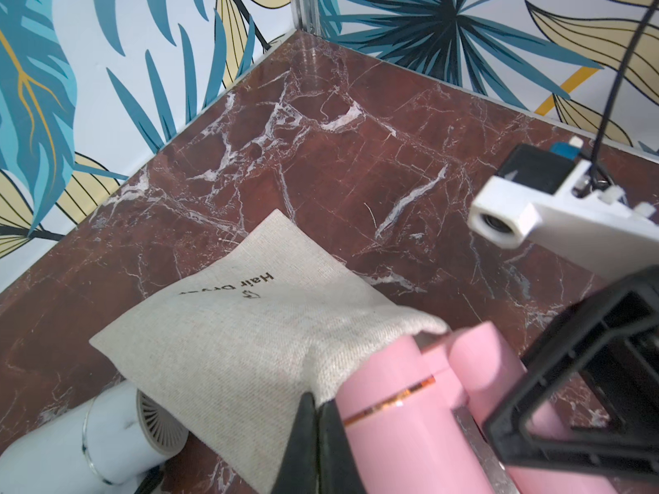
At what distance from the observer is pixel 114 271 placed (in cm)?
31.4

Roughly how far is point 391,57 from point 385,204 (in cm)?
32.3

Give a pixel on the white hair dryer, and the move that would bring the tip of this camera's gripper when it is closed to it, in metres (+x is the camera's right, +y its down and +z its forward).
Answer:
(62,450), offset (-0.183, 0.083, 0.090)

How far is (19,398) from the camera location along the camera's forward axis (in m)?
0.263

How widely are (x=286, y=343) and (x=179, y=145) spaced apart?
38.8cm

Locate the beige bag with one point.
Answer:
(247, 325)

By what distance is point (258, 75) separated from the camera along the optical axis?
444 millimetres

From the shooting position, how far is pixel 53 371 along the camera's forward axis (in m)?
0.272

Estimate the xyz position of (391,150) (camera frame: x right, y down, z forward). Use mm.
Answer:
(78, -116, 362)

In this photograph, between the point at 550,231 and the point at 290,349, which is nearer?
the point at 290,349

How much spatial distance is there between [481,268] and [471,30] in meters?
0.330

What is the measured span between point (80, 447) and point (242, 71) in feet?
1.688

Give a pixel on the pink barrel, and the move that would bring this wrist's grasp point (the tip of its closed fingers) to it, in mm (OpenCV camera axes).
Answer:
(402,411), offset (35, 14, 22)

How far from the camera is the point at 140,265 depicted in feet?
1.036

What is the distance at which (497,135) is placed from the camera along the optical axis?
1.185 ft

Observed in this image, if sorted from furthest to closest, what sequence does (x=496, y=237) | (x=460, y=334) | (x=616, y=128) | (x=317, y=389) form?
(x=616, y=128), (x=496, y=237), (x=460, y=334), (x=317, y=389)

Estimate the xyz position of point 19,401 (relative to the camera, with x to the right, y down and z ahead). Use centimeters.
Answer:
(-31.0, 14.5, 26.2)

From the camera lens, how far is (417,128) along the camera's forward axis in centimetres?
37.4

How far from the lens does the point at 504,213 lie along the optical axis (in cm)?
15.4

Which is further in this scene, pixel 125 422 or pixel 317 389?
pixel 125 422
